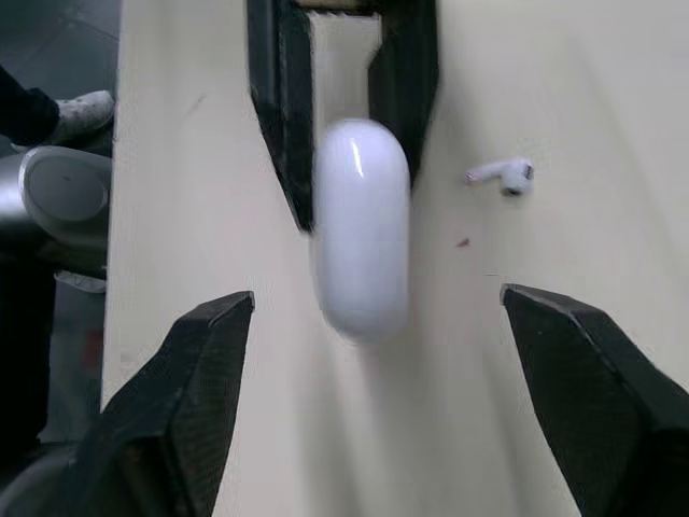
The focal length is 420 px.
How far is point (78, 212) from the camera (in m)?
0.33
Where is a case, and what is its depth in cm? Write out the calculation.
Location: (362, 227)
Opposite edges: (361, 120), (361, 338)
Size in the image = 338 - 120 = 218 px
Real size ≈ 5.0 cm
Distance = focal length × real size / size in the image = 420 × 5.0 / 218 = 9.6 cm
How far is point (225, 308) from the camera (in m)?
0.08
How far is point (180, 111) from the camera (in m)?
0.22
